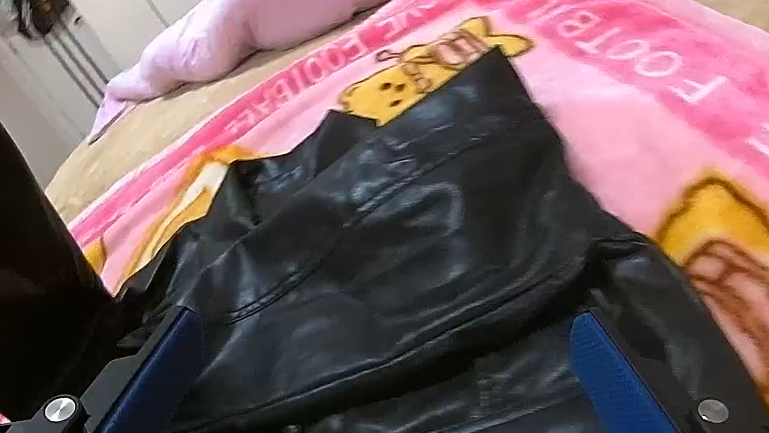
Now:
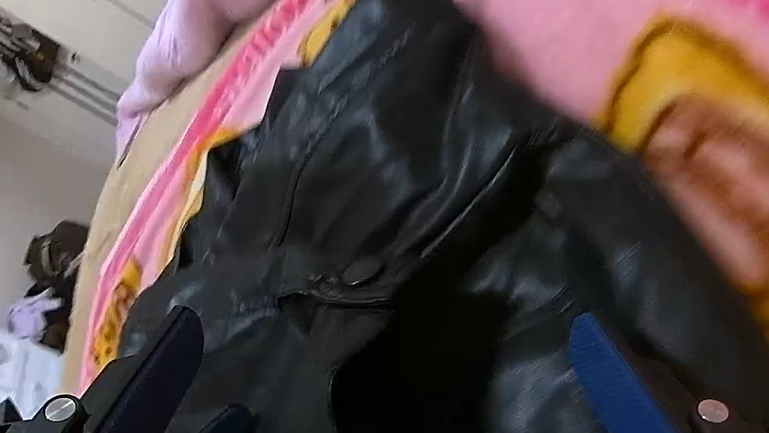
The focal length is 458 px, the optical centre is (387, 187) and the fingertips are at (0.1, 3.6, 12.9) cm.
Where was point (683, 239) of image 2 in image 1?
[720, 339]
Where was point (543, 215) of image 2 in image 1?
[598, 304]
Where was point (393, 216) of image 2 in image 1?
[454, 281]
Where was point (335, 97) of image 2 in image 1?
[415, 160]
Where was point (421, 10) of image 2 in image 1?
[513, 108]
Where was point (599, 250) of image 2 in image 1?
[659, 339]
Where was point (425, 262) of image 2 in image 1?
[479, 326]
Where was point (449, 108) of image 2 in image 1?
[527, 201]
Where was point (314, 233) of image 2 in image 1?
[356, 277]
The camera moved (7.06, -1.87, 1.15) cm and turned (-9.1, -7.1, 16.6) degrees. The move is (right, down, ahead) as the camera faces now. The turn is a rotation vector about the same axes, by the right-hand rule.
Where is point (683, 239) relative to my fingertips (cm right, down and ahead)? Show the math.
Same point in image 1: (720, 339)
Lens distortion: too large to triangulate
Estimated depth ≈ 11.4 cm
Right of the camera ≈ 8.7 cm
Down from the camera ≈ 1.5 cm
From the fingertips = (right, down, depth) - fingertips = (8.7, 1.5, 11.4) - (0.1, 3.6, 12.9) = (8.6, -2.1, -1.5) cm
If I closed now, would that point be between the fingertips? no
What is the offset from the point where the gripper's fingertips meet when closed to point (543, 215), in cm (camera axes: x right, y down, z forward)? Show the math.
Same point in image 1: (598, 304)
Lens distortion: too large to triangulate
Estimated depth ≈ 16.8 cm
Right of the camera ≈ 6.0 cm
Down from the camera ≈ 1.1 cm
From the fingertips = (right, down, depth) - fingertips = (6.0, 1.1, 16.8) - (0.1, 3.6, 12.9) = (5.9, -2.5, 3.9) cm
If I closed now, would that point be between the fingertips? no
